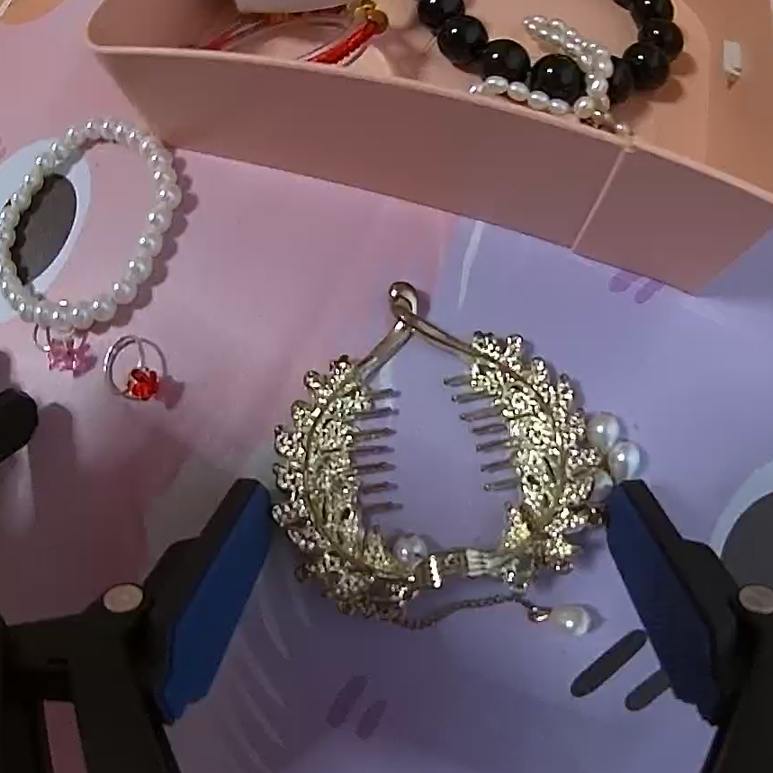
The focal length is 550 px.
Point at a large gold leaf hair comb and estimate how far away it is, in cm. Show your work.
Position in the image: (560, 461)
Edges: (292, 409), (580, 542)
Span in pixels = √((580 - 292)² + (542 - 409)²) = 317 px
Physical span ≈ 7.4 cm
Distance = focal length · physical span / span in pixels = 550 · 7.4 / 317 = 12.8 cm
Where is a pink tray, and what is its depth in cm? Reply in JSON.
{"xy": [669, 201], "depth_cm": 10.2}
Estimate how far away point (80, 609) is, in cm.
11.2
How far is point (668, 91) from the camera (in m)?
0.150
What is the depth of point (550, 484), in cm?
11.9
